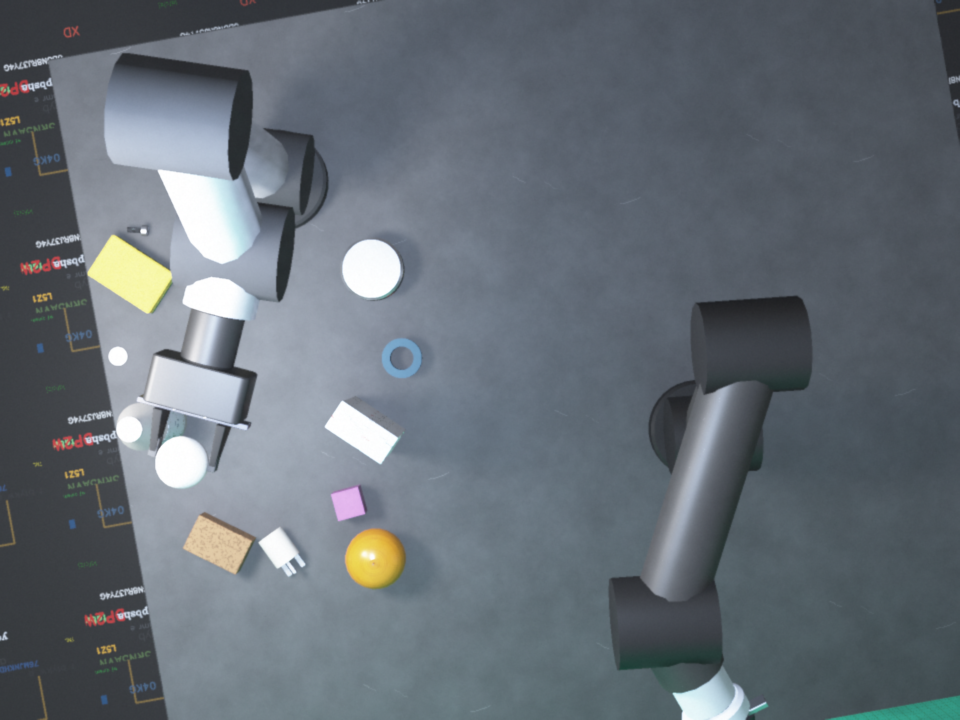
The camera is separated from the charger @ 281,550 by 1.8 m.
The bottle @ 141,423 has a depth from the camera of 1.6 m.
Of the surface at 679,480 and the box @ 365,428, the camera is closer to the surface at 679,480.
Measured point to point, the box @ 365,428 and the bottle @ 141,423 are 0.3 m apart.
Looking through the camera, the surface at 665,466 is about 1.8 m away.
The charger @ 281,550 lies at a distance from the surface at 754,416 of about 0.7 m.
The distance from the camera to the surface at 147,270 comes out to 1.8 m.
